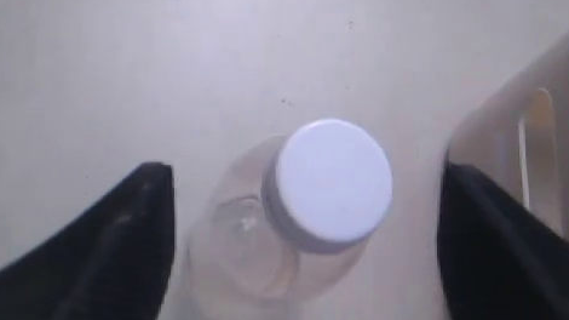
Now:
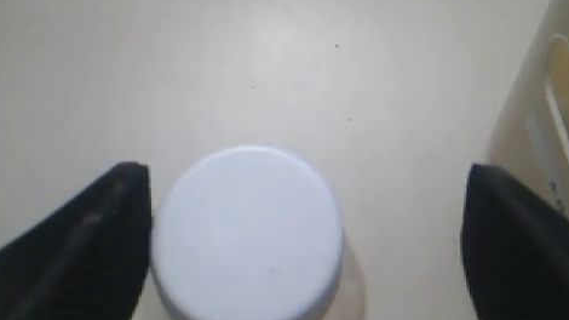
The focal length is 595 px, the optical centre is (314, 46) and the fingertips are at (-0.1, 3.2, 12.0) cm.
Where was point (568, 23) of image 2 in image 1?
[554, 83]
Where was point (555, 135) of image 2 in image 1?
[516, 152]
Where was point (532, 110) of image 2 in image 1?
[502, 130]
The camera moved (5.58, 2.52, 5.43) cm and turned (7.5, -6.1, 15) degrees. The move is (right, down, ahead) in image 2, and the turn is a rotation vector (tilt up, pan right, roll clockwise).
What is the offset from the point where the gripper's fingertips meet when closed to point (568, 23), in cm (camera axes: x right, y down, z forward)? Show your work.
In image 1: (554, 83)
Lens distortion: small
Corrected for the turn = (554, 83) rotated by (-7.5, 6.1, -15) degrees = (646, 89)
Disparity in x = 646 − 568 = 78 px
Pixels from centre = 646 − 314 = 332 px
Depth = (focal length × move right − pixels from centre × move ahead) ÷ disparity = (595 × 5.58 − 332 × 5.43) ÷ 78 = (3320.1 − 1802.76) ÷ 78 = 1517.34 ÷ 78 = 19.5 cm
Right of the camera = (x − centre x) × depth ÷ focal length = (568 − 314) × 19.5 ÷ 595 = 8.3 cm
Down from the camera = (y − centre y) × depth ÷ focal length = (23 − 46) × 19.5 ÷ 595 = -0.8 cm
From the fingertips = (right, down, depth) − fingertips = (8.3, -0.8, 19.5) − (-0.1, 3.2, 12.0) = (8.4, -4.0, 7.5) cm
Is that point where the fingertips would close? no
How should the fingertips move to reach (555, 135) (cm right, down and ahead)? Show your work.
In image 1: (516, 152)
Lens distortion: small
Corrected for the turn = (516, 152) rotated by (-7.5, 6.1, -15) degrees = (629, 171)
Disparity in x = 629 − 555 = 74 px
Pixels from centre = 629 − 314 = 315 px
Depth = (focal length × move right − pixels from centre × move ahead) ÷ disparity = (595 × 5.58 − 315 × 5.43) ÷ 74 = (3320.1 − 1710.45) ÷ 74 = 1609.65 ÷ 74 = 21.8 cm
Right of the camera = (x − centre x) × depth ÷ focal length = (555 − 314) × 21.8 ÷ 595 = 8.8 cm
Down from the camera = (y − centre y) × depth ÷ focal length = (135 − 46) × 21.8 ÷ 595 = 3.3 cm
From the fingertips = (right, down, depth) − fingertips = (8.8, 3.3, 21.8) − (-0.1, 3.2, 12.0) = (8.9, 0.1, 9.8) cm
Is that point where the fingertips would close? no
